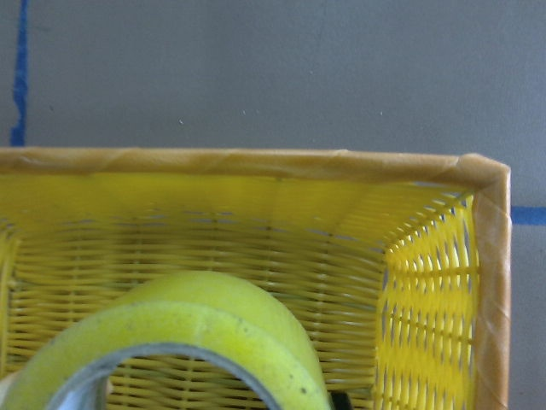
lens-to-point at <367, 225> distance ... 20.1 cm.
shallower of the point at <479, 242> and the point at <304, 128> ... The point at <479, 242>.
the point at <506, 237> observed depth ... 15.7 cm.
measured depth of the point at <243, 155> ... 16.4 cm.
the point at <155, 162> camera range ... 16.6 cm.
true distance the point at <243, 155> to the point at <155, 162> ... 3.7 cm.
